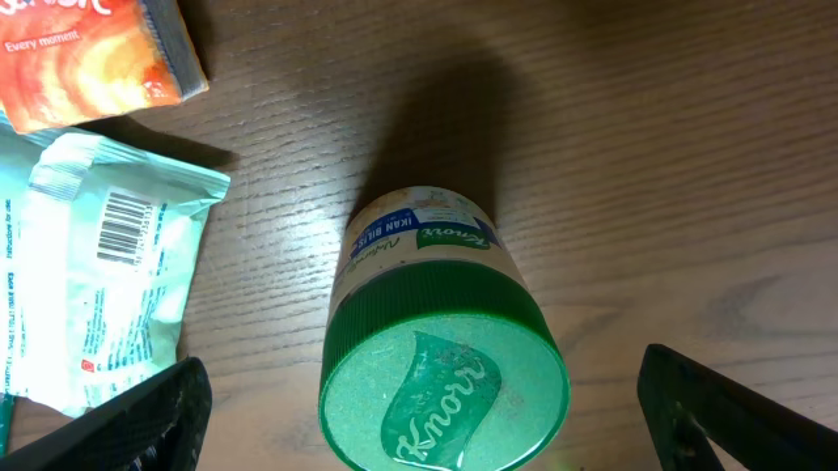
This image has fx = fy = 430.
To centre the pale pouch in the shot, which way should the camera pan, left or right? left
Which of right or left would make the claim 'the pale pouch isn't on the gripper's ___' a lie, judging by the camera view? left
With view-space z negative in front of the camera, would the pale pouch or the jar have a z of greater magnitude? Answer the jar or the pale pouch. the pale pouch
If a detector's box slid from the orange packet seen at x=91, y=52 onto the jar by mistake, did it slide right or left? right
Suppose the robot is aiming for the jar but is positioned above the orange packet seen at x=91, y=52 by mistake. To fix this, should it move right or left? right
If rows were numbered upward starting from the bottom edge, which of the pale pouch or the orange packet seen at x=91, y=52 would be in a higher-numbered row? the orange packet
